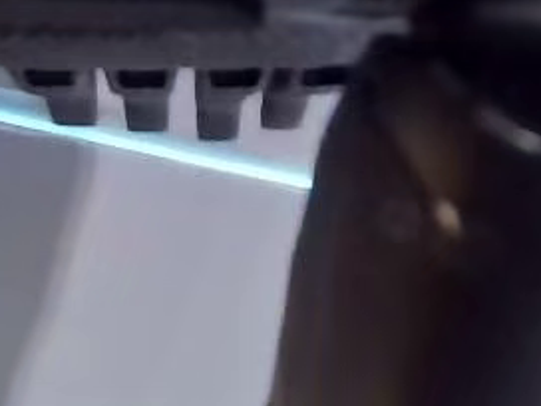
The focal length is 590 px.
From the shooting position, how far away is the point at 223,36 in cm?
6.3

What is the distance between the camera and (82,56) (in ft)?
0.237

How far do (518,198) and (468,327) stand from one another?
0.011m

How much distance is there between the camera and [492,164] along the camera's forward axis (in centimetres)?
4.9

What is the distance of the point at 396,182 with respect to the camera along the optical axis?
0.056 m

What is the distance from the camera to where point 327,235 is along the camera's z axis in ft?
0.211

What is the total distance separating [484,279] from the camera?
0.167 feet

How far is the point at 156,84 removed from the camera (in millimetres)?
112

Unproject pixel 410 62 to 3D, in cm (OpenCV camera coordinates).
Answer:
(1.3, -1.3, 5.6)

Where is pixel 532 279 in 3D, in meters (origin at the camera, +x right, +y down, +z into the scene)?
(0.020, 0.006, 0.049)

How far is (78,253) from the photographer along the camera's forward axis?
77.4 centimetres

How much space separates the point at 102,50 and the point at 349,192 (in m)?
0.034

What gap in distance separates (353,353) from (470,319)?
0.013 metres

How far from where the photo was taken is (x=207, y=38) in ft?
0.210

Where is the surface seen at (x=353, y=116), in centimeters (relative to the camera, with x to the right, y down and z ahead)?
(0.8, -0.9, 6.2)
